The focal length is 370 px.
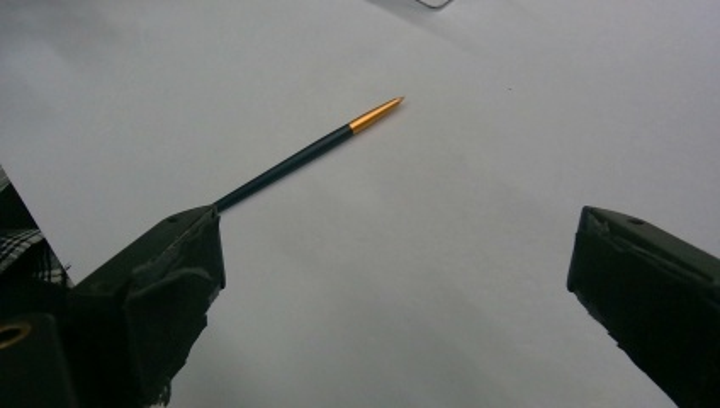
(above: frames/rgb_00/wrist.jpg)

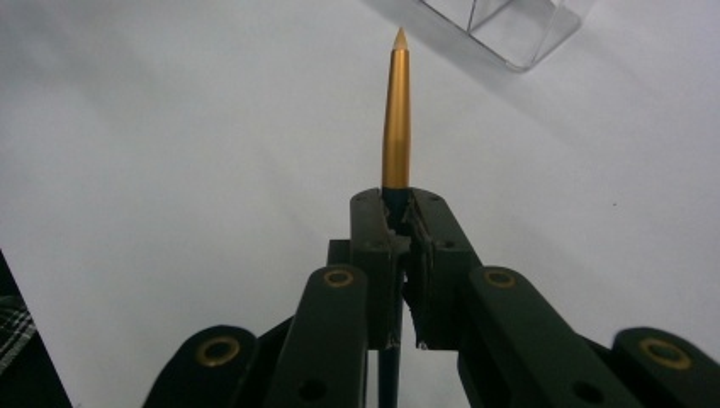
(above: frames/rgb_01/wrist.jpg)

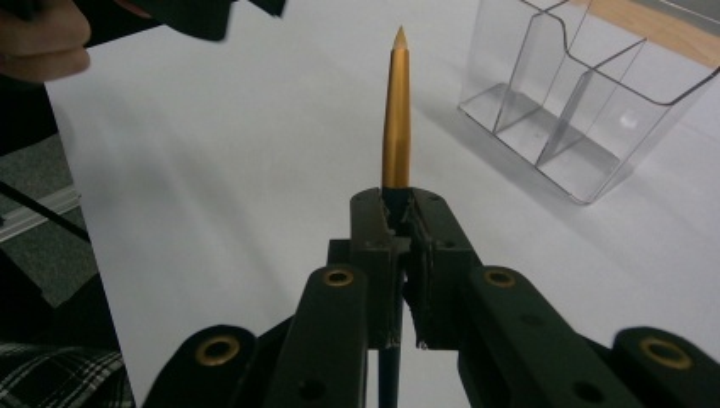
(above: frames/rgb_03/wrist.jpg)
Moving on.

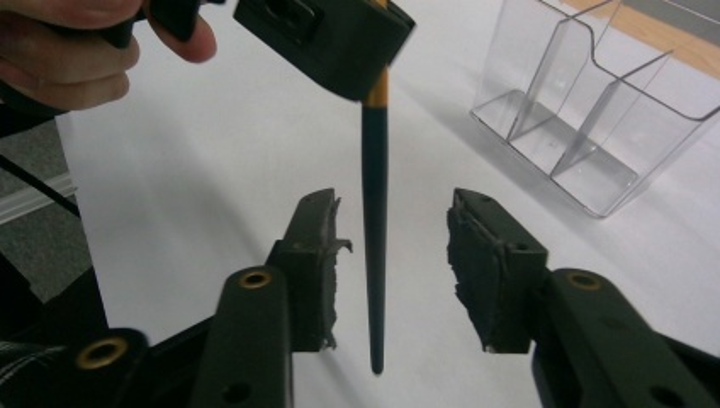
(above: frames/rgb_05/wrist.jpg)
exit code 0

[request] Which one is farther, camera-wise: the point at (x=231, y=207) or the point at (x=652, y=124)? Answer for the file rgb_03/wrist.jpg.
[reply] The more distant is the point at (x=231, y=207).
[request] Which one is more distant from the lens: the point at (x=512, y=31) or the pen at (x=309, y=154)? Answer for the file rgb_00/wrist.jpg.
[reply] Probably the point at (x=512, y=31).
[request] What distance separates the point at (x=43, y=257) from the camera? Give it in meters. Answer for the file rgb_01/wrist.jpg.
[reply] Around 0.197 m.
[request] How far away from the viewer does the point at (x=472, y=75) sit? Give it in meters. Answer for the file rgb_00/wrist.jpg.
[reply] The depth is 0.239 m.
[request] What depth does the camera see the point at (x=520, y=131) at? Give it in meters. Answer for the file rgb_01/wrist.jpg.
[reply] 0.200 m.
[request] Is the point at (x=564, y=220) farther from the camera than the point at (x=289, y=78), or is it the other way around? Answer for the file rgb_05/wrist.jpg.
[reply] The point at (x=289, y=78), it's more distant.
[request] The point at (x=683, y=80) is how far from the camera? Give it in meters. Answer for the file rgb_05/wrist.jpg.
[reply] Somewhere near 0.212 m.
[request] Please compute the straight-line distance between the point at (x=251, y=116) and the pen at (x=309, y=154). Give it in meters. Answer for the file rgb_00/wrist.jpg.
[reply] About 0.053 m.
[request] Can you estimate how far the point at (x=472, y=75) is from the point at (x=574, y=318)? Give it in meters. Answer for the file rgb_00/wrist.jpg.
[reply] Around 0.155 m.
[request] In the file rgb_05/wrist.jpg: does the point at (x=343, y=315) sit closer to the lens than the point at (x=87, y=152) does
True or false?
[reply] True
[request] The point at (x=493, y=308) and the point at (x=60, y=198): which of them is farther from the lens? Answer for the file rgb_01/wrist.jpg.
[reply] The point at (x=60, y=198).
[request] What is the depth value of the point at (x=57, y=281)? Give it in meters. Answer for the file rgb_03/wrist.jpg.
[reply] About 0.916 m.
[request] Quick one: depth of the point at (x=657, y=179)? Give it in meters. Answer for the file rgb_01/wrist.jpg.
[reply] That's 0.184 m.
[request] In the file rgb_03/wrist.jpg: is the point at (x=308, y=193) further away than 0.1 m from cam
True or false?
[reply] True
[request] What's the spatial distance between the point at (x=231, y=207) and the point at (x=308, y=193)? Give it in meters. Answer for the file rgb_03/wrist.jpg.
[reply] 0.054 m or so.
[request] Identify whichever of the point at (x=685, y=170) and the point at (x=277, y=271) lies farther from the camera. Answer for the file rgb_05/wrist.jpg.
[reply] It's the point at (x=685, y=170).
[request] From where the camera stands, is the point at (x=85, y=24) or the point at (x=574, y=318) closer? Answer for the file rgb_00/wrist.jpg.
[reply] That's the point at (x=574, y=318).
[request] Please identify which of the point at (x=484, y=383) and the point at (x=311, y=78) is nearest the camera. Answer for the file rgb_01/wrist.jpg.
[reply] That's the point at (x=484, y=383).
